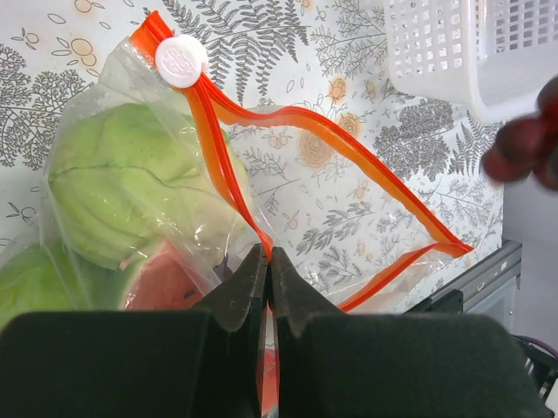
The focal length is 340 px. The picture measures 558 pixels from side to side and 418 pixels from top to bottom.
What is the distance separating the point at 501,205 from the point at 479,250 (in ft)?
0.286

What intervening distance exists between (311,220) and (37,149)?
0.222 m

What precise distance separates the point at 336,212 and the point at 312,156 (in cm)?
6.5

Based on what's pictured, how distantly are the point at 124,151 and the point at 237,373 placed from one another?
130mm

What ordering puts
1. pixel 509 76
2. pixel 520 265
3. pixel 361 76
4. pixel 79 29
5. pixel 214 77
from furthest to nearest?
pixel 520 265, pixel 509 76, pixel 361 76, pixel 214 77, pixel 79 29

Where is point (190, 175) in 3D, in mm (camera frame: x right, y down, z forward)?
(-38, -17, 161)

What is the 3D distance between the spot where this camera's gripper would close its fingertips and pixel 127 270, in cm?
7.2

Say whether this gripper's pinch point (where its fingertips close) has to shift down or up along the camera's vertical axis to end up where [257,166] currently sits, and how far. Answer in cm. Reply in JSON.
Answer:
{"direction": "up", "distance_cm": 5.6}

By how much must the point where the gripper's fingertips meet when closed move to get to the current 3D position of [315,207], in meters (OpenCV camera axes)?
(0.042, -0.022, 0.177)

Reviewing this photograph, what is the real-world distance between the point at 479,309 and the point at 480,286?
1.64 inches

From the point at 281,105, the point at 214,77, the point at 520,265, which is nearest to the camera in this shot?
the point at 214,77

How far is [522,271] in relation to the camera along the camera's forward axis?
608mm

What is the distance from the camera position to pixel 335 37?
0.309 m

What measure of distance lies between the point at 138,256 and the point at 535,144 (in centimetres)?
17.1

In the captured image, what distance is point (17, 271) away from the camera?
0.633 ft

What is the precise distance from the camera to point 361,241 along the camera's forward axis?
370 mm

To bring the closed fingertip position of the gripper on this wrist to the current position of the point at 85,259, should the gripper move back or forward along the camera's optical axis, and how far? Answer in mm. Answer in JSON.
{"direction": "forward", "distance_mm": 19}

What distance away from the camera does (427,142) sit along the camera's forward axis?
40.8cm

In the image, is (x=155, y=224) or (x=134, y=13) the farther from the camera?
(x=134, y=13)

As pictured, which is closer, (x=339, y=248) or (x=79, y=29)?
(x=79, y=29)

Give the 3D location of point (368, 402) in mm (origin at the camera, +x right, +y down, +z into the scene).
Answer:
(8, 16, 29)

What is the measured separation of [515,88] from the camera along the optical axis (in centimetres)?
33.6

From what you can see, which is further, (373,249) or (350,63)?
(373,249)

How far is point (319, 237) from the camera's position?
335 millimetres

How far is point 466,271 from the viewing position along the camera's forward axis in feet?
1.670

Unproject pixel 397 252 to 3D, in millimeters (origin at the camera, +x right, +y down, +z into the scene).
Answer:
(149, 48, 408)

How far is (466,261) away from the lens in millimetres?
505
